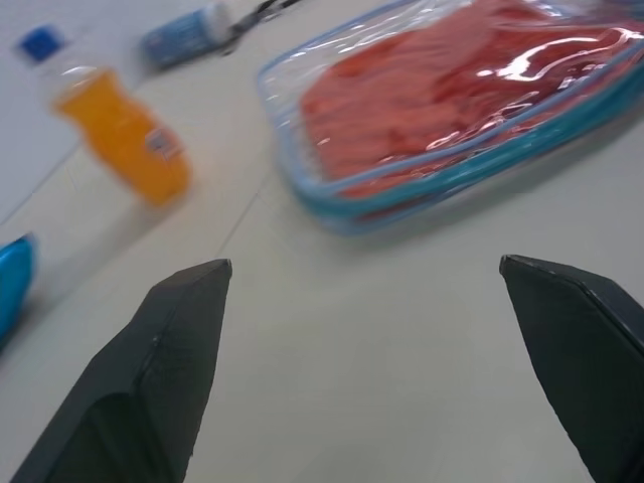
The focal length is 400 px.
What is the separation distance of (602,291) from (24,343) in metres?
0.394

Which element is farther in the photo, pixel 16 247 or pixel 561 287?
pixel 16 247

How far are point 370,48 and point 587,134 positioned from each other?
0.173 metres

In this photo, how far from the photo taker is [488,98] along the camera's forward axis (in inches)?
9.26

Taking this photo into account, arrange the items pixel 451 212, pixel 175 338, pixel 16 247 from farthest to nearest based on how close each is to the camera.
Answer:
pixel 16 247 > pixel 451 212 > pixel 175 338

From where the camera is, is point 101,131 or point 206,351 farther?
point 101,131

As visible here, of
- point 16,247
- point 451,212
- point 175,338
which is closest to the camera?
point 175,338

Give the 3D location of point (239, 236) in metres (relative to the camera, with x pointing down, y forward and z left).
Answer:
(-0.005, 0.299, 0.062)

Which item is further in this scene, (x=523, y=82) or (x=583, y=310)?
(x=523, y=82)

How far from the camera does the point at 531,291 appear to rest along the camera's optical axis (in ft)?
0.285

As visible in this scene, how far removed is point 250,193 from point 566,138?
228 mm

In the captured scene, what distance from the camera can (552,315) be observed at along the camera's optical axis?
7.9 centimetres

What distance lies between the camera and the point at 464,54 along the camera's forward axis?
26.4cm

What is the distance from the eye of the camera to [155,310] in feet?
0.225

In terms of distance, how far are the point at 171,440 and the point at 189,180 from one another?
1.160 feet

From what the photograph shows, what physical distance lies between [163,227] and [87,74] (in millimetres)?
135

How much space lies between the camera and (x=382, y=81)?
0.944ft

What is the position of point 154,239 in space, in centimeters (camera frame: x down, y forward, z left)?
(-0.3, 34.8, 14.7)

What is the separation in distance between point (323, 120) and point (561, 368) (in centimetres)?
24.6

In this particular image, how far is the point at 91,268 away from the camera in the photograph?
358 mm

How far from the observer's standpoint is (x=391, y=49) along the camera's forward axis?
304 millimetres

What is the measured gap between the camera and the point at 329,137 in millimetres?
274

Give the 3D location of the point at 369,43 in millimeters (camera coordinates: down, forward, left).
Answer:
(-173, 342, -41)
